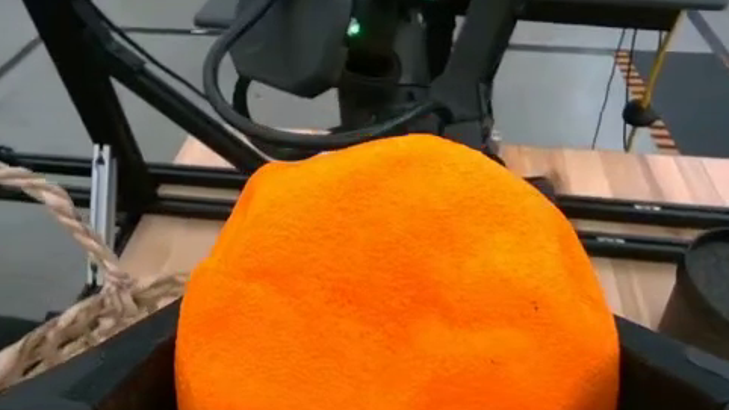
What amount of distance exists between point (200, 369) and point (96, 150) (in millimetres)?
523

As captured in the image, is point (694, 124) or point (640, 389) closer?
point (640, 389)

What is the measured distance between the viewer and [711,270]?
0.431 meters

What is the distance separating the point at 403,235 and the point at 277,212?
0.066 feet

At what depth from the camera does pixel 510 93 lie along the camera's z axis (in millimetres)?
2175

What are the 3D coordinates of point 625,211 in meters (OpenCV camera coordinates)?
(0.295, 0.007, 0.574)

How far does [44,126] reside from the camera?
1.953 m

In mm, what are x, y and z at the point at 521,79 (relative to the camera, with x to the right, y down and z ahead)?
(696, -560, 2255)

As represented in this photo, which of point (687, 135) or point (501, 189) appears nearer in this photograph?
point (501, 189)

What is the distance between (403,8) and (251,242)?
25.0 centimetres

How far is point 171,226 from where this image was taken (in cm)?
57.8

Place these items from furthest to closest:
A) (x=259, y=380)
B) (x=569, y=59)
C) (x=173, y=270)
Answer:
(x=569, y=59), (x=173, y=270), (x=259, y=380)

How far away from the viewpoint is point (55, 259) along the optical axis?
1.487 meters

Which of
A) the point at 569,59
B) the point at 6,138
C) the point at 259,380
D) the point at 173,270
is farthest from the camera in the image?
the point at 569,59

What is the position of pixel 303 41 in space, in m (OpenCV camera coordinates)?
(-0.032, -0.083, 0.251)

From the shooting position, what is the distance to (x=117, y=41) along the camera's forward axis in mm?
444

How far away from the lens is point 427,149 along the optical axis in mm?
83

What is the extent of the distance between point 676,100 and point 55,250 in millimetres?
2526

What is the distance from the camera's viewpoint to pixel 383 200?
7.7 centimetres

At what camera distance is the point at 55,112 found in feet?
6.628

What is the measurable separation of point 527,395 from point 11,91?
2694 millimetres

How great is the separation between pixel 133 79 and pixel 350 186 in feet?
1.472

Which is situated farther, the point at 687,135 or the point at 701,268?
the point at 687,135
